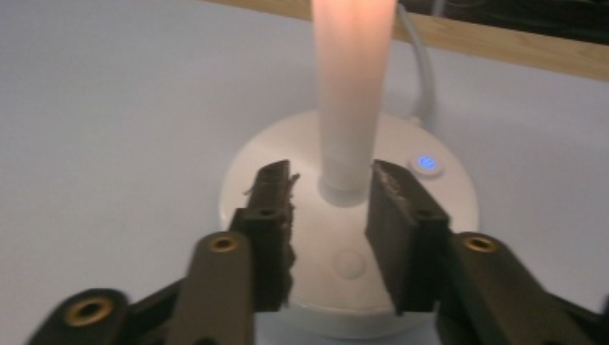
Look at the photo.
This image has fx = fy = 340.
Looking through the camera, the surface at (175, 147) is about 21.9 cm away.
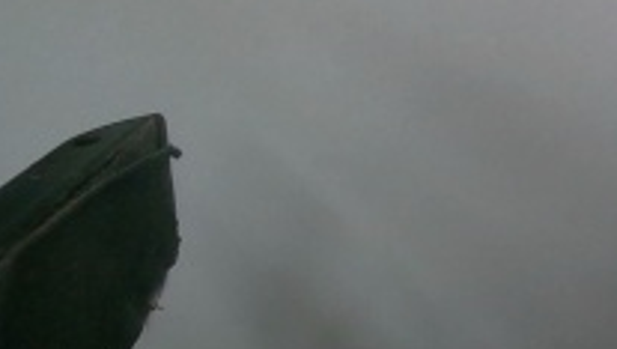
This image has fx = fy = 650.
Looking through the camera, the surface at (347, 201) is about 13.4 cm away.
